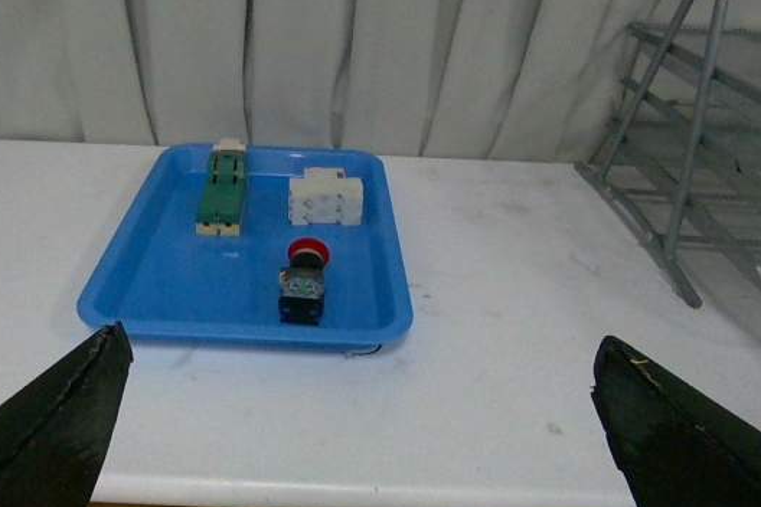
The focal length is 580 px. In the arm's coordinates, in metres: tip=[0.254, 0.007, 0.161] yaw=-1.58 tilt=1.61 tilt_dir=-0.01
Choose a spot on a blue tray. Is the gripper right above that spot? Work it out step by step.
Blue tray: pixel (172, 272)
Where the gripper would land: below the image
Error right in the image ≈ -0.118 m
Error up in the image ≈ 0.362 m
Image right, in the arm's axes = (cos(yaw), sin(yaw)) = (cos(-1.58), sin(-1.58)) = (-0.009, -1.000)
Image up, in the arm's axes = (-sin(yaw), cos(yaw)) = (1.000, -0.009)
Move = error right × image right + error up × image up = -0.118 × (-0.009, -1.000) + 0.362 × (1.000, -0.009) = (0.363, 0.115) m
Target = tip + move = (0.254, 0.007) + (0.363, 0.115) = (0.617, 0.122) m
Distance to move = √(0.363² + 0.115²) = 0.381 m
Lined up (within 0.02 m)? 0.381 ≥ 0.02, so no
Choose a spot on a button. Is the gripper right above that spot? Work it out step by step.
Button: pixel (304, 280)
Where the gripper would land: below the image
Error right in the image ≈ 0.002 m
Error up in the image ≈ 0.314 m
Image right, in the arm's axes = (cos(yaw), sin(yaw)) = (cos(-1.58), sin(-1.58)) = (-0.009, -1.000)
Image up, in the arm's axes = (-sin(yaw), cos(yaw)) = (1.000, -0.009)
Move = error right × image right + error up × image up = 0.002 × (-0.009, -1.000) + 0.314 × (1.000, -0.009) = (0.314, -0.005) m
Target = tip + move = (0.254, 0.007) + (0.314, -0.005) = (0.568, 0.002) m
Distance to move = √(0.314² + (-0.005)²) = 0.314 m
Lined up (within 0.02 m)? 0.314 ≥ 0.02, so no
